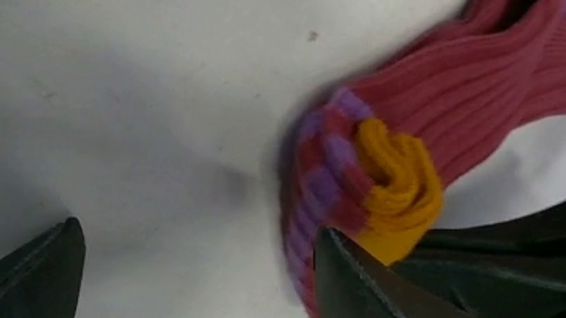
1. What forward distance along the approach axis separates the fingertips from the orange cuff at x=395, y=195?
2.0 cm along the approach axis.
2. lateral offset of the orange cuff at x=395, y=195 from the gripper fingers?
I'd say 5.4 cm to the right.
